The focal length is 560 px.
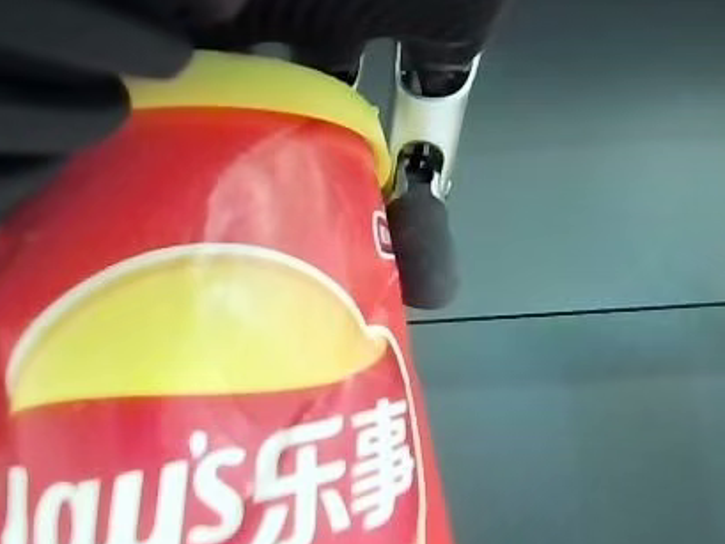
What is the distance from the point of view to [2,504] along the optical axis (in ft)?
0.200

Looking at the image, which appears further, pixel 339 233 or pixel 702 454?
pixel 702 454

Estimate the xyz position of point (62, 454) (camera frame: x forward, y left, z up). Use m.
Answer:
(0.060, 0.033, -0.020)

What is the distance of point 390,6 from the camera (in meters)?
0.074

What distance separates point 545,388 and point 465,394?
1.75 inches

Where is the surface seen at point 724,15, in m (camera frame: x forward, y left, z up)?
(0.382, -0.234, 0.168)

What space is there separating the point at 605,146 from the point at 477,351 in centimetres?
15.1

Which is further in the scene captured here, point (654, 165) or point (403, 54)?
point (654, 165)

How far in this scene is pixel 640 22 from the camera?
0.375 m

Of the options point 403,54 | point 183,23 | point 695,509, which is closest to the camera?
point 183,23

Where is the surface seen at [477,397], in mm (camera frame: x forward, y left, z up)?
(321, -62, -69)

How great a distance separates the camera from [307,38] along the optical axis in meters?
0.077

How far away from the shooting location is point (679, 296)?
1.133ft

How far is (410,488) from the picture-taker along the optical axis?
7.4 centimetres

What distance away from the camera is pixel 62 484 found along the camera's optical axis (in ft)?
0.196

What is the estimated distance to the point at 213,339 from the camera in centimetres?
6.4

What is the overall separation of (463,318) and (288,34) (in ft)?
0.878

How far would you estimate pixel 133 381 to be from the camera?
6.1cm

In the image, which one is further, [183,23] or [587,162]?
[587,162]

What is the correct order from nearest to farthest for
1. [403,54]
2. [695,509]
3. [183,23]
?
1. [183,23]
2. [403,54]
3. [695,509]

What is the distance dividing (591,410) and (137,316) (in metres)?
0.312

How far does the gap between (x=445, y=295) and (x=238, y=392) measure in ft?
0.206
